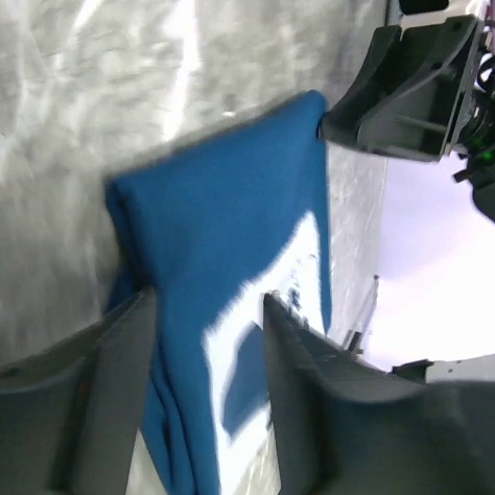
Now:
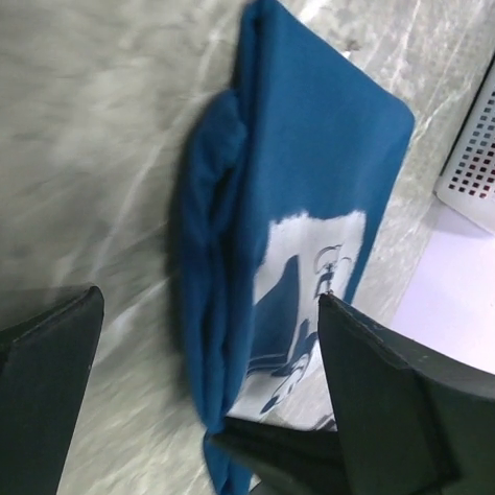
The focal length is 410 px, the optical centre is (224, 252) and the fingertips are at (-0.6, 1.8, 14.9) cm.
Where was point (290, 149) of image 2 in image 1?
[204, 262]
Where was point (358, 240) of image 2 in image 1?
[314, 235]
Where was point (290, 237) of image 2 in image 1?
[234, 316]
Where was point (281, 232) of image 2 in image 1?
[220, 326]
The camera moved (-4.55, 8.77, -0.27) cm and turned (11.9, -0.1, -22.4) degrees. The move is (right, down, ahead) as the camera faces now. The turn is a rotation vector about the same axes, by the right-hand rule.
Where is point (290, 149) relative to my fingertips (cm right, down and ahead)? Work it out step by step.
In image 1: (204, 262)
Lens distortion: small
Corrected for the turn = (204, 262) rotated by (-11.9, 0.1, 22.4) degrees = (185, 338)
Disparity in y = 338 - 149 = 189 px
Pixels from centre = 338 - 252 = 86 px
Depth = (focal length * move down - pixels from centre * move ahead) / disparity = (410 * 8.77 - 86 * (-0.27)) / 189 = (3595.7 - (-23.22)) / 189 = 3618.92 / 189 = 19.1 cm
Right of the camera = (x - centre x) * depth / focal length = (290 - 224) * 19.1 / 410 = 3.1 cm
Down from the camera = (y - centre y) * depth / focal length = (149 - 252) * 19.1 / 410 = -4.8 cm
Offset = (right, down, depth) - fingertips = (3.1, -4.8, 19.1) - (-0.6, 1.8, 14.9) = (3.7, -6.6, 4.2) cm
Would the fingertips close on that exact spot? no
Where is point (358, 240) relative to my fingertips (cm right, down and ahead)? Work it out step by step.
In image 1: (314, 235)
Lens distortion: small
Corrected for the turn = (314, 235) rotated by (-11.9, 0.1, 22.4) degrees = (300, 355)
Disparity in y = 355 - 240 = 115 px
Pixels from centre = 355 - 252 = 103 px
Depth = (focal length * move down - pixels from centre * move ahead) / disparity = (410 * 8.77 - 103 * (-0.27)) / 115 = (3595.7 - (-27.81)) / 115 = 3623.51 / 115 = 31.5 cm
Right of the camera = (x - centre x) * depth / focal length = (358 - 224) * 31.5 / 410 = 10.3 cm
Down from the camera = (y - centre y) * depth / focal length = (240 - 252) * 31.5 / 410 = -0.9 cm
Offset = (right, down, depth) - fingertips = (10.3, -0.9, 31.5) - (-0.6, 1.8, 14.9) = (10.9, -2.7, 16.6) cm
Would the fingertips close on that exact spot? no
